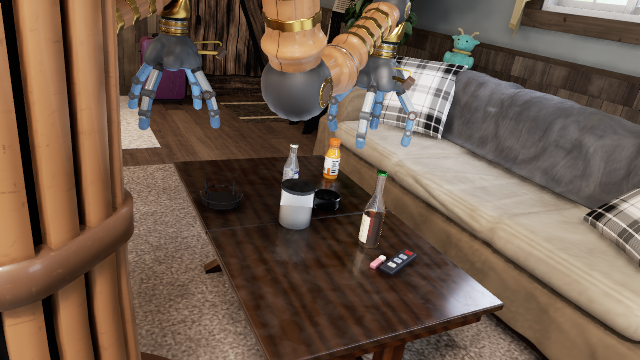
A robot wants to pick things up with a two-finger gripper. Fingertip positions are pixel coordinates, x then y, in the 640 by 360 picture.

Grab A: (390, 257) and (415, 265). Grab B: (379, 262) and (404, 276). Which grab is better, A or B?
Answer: A

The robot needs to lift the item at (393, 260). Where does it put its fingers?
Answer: [[387, 258], [409, 270]]

